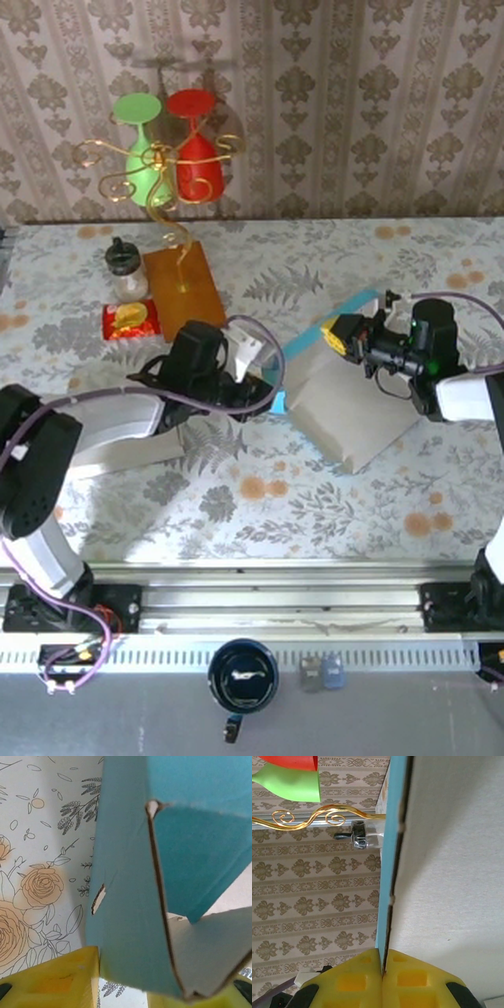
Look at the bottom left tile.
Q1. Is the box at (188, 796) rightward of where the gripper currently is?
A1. yes

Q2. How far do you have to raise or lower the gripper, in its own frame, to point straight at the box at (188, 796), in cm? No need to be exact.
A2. Move 6 centimeters up.

